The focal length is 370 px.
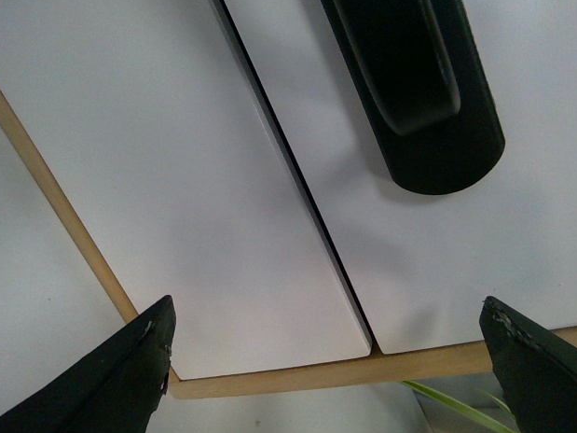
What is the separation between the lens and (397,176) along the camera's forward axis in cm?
9.9

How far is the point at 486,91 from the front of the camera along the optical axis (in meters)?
0.083

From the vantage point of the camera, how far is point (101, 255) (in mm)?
165

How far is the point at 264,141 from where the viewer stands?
0.115 metres

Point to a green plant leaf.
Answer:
(449,405)

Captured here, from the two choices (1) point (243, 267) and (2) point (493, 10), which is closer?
(2) point (493, 10)

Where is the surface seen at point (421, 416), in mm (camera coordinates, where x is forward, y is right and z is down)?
(503, 184, 277)

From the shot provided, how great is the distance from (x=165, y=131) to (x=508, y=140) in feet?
0.339

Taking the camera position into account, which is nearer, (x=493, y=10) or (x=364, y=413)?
(x=493, y=10)

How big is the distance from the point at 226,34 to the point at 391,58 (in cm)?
5.7

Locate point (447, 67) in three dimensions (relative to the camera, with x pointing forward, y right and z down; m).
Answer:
(0.072, 0.031, -0.029)

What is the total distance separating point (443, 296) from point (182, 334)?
111 millimetres

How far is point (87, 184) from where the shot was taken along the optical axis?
15.0cm

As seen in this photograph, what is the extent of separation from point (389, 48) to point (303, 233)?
65 millimetres

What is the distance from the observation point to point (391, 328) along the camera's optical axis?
124 mm

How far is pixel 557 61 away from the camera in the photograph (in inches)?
3.20

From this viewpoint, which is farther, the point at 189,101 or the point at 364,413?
the point at 364,413

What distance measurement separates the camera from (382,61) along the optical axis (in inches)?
2.88
